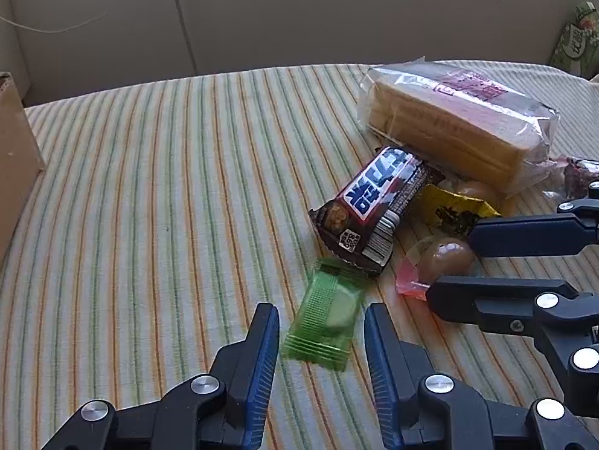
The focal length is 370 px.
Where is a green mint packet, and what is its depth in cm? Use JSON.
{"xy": [320, 334], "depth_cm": 13.6}
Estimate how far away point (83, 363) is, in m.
0.116
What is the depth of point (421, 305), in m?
0.153
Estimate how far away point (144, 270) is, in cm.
14.7
